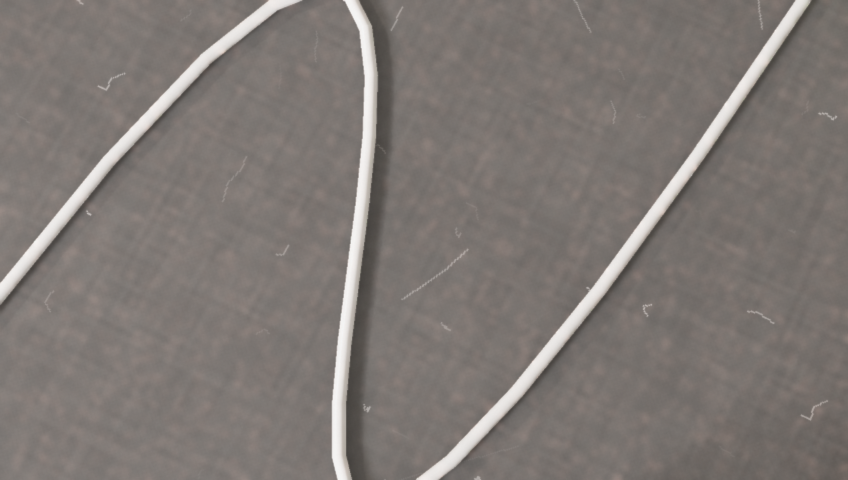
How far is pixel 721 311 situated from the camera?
2.145ft

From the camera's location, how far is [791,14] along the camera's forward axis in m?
0.687

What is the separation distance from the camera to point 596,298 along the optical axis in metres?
0.650

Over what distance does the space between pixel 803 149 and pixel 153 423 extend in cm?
23.3

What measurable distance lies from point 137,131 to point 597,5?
0.163 m

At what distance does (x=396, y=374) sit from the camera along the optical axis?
0.644m

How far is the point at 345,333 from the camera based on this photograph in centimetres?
64.4

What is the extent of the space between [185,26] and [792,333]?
22.8 centimetres

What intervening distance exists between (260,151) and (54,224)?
0.236 ft

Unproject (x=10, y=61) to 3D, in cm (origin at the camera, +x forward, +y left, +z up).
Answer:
(68.1, 14.0, 6.0)

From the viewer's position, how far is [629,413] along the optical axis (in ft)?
2.104

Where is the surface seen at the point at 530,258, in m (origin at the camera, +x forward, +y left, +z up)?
(0.659, -0.035, -0.006)

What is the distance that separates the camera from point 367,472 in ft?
2.077

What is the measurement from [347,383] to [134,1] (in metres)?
0.156

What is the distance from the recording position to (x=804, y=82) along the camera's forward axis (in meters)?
0.683

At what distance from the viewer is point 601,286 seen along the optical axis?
25.65 inches

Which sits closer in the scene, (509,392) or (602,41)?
(509,392)

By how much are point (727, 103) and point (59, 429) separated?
0.244 metres

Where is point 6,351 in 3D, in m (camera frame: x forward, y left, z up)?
(0.645, 0.134, -0.036)
